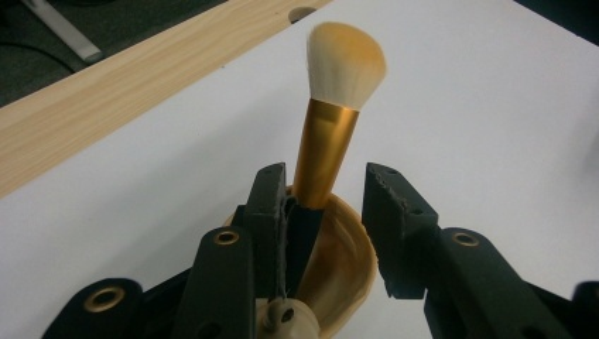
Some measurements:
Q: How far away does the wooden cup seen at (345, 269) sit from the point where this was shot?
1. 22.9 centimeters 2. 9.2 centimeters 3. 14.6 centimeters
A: 3.
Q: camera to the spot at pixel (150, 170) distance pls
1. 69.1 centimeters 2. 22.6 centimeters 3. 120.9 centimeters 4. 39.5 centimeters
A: 2.
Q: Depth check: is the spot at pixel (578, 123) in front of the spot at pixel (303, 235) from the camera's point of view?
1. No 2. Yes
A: 1.
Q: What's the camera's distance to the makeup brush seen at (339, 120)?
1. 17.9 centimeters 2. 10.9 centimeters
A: 2.
